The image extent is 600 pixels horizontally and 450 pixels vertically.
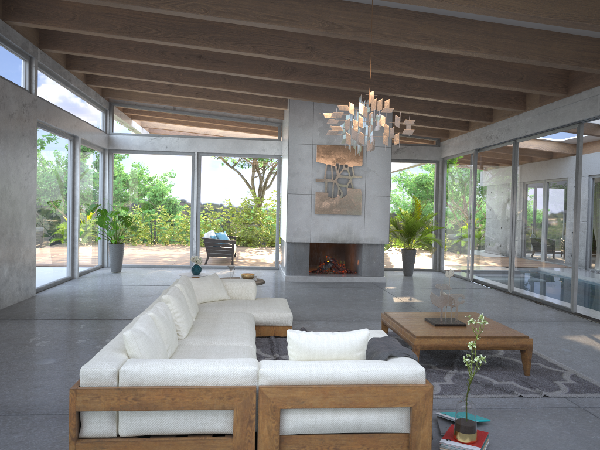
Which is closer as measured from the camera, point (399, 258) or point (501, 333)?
point (501, 333)

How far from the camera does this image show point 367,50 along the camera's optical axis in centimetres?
717

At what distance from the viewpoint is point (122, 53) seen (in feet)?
26.2

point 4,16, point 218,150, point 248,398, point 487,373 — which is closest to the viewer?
point 248,398

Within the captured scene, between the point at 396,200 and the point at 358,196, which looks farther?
the point at 396,200

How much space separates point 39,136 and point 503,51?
690 cm

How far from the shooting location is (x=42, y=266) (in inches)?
333

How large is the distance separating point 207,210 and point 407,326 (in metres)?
8.06

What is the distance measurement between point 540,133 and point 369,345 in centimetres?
649

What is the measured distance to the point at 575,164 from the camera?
752 centimetres

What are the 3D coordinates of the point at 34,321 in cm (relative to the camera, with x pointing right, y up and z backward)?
(-314, -114, -615)

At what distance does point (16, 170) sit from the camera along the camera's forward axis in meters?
7.17

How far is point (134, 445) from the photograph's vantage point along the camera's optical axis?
2761 millimetres

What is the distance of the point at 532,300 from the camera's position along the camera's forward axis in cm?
844

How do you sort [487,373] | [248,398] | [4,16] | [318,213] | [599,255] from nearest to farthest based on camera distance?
1. [248,398]
2. [487,373]
3. [4,16]
4. [318,213]
5. [599,255]

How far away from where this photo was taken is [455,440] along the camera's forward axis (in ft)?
9.80

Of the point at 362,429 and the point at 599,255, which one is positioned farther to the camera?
the point at 599,255

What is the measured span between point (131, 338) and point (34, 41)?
6.52 m

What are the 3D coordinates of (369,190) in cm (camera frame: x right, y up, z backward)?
(137, 67, -1023)

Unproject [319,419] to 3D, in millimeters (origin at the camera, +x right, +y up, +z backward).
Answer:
(105, -1074, -2865)

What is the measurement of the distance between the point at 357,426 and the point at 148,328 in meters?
1.40

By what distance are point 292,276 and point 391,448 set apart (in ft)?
23.8

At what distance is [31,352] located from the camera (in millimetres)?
4854
